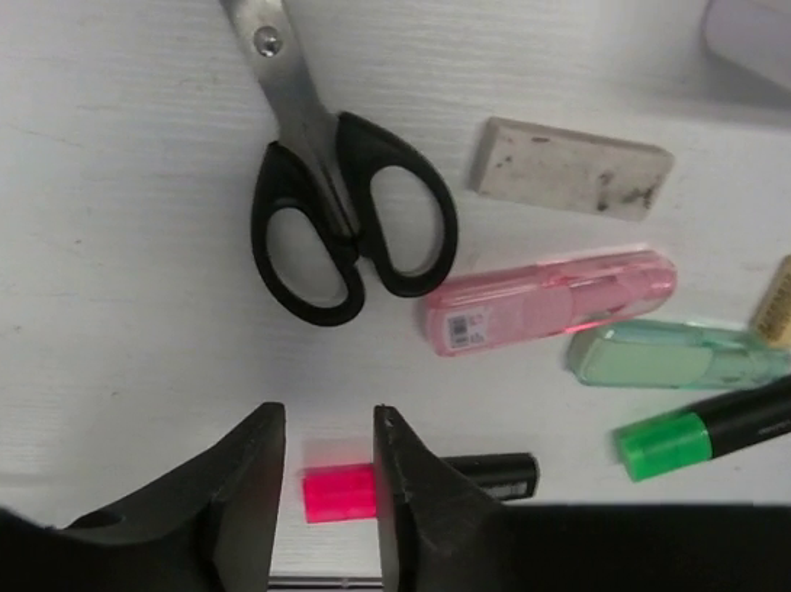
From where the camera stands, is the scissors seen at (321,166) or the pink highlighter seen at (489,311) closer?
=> Should be the scissors.
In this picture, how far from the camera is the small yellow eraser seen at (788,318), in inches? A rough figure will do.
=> 8 in, roughly.
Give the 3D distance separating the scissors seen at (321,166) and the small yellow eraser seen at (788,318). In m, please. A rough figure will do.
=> Looks like 0.17 m.
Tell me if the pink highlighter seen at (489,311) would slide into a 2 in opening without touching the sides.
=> yes
